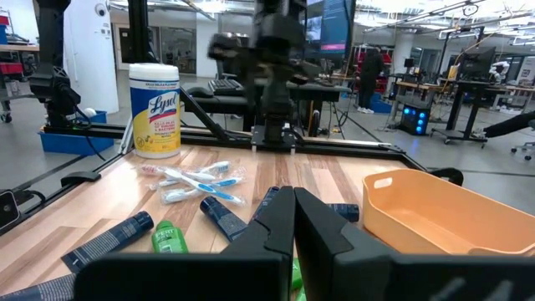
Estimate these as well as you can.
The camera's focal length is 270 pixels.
Input: Should someone behind the camera, looking the same way, grab the green bottle near (168,237) with their left or right hand if they want to reach across their body?
A) right
B) left
Output: A) right
Input: Suppose the dark navy tube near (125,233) and a cup placed at the exact middle of the image trade positions. Which way does the cup travel, left or right?
A) right
B) left
Output: B) left
